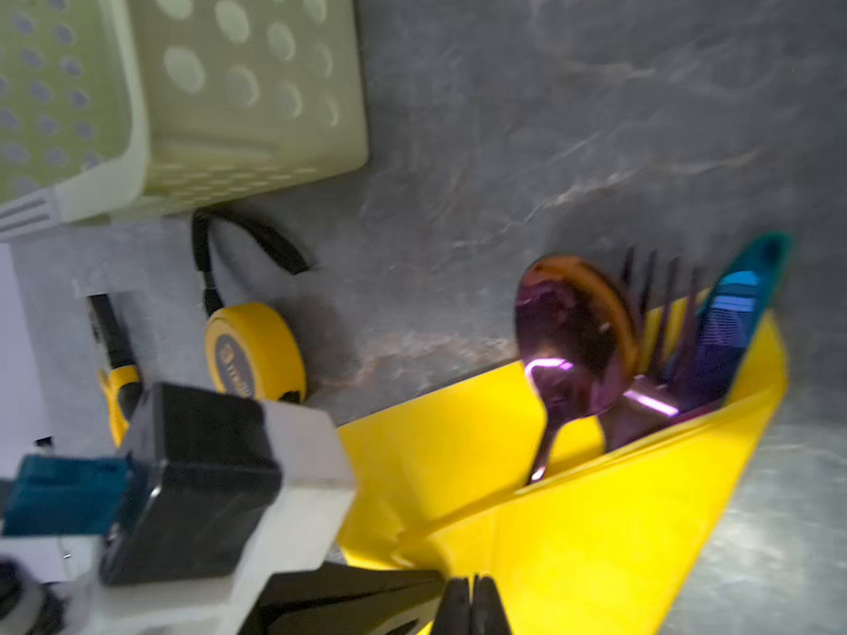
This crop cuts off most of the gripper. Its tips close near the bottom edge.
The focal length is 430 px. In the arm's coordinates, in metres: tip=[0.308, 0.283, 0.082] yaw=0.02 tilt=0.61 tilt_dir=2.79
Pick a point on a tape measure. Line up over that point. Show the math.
Tape measure: pixel (248, 340)
Where the gripper would land: (566, 469)
Gap right in the image: about -0.142 m
Gap up in the image: about 0.028 m
Image right, in the arm's axes = (cos(yaw), sin(yaw)) = (cos(0.02), sin(0.02)) = (1.000, 0.020)
Image up, in the arm's axes = (-sin(yaw), cos(yaw)) = (-0.020, 1.000)
Move = gap right * image right + gap up * image up = -0.142 * (1.000, 0.020) + 0.028 * (-0.020, 1.000) = (-0.143, 0.025) m
New position = tip + move = (0.308, 0.283) + (-0.143, 0.025) = (0.165, 0.308) m
Distance to move = sqrt((-0.143)^2 + 0.025^2) = 0.145 m
Lined up to begin with (within 0.02 m)? 0.145 >= 0.02, so no
